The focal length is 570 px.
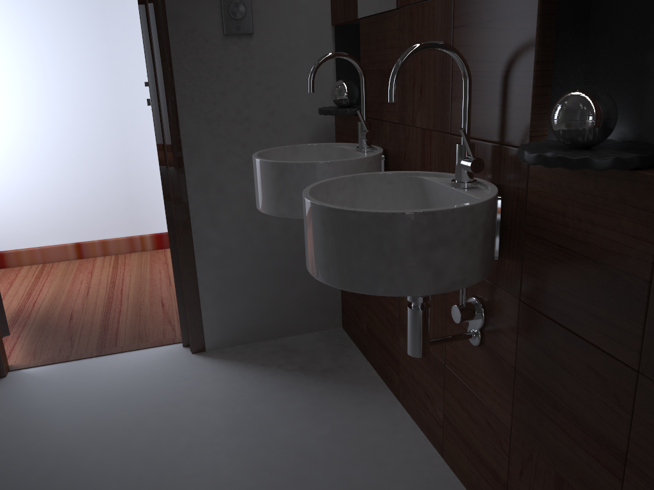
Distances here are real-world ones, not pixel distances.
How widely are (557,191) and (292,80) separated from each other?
1375mm

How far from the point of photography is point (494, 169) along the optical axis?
4.03ft

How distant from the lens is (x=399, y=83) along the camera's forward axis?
1641 mm

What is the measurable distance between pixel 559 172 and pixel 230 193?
1.45 metres

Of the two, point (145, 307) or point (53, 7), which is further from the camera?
point (53, 7)

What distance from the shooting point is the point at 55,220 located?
11.7 feet

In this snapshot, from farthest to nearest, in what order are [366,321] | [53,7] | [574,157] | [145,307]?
[53,7]
[145,307]
[366,321]
[574,157]

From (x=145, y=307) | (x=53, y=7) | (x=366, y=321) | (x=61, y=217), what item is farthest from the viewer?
(x=61, y=217)

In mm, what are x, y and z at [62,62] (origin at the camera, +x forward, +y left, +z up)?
(3326, 1554, 1071)

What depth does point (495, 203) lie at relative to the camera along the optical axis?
1137 mm

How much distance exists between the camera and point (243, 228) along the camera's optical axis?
2285 millimetres

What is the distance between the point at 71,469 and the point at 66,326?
1.10m

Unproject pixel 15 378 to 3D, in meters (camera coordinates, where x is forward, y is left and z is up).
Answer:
(2.23, 1.23, -0.53)

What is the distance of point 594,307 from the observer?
988 mm

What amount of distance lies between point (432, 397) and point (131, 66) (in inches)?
109

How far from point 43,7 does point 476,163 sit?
3.03 meters

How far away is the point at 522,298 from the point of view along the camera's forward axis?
1.19 metres

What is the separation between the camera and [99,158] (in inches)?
139

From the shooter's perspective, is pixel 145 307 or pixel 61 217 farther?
pixel 61 217

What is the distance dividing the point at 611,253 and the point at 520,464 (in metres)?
0.59

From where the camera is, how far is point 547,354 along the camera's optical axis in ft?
3.71

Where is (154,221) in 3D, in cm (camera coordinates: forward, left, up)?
(373, 114, 16)

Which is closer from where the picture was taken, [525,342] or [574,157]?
[574,157]
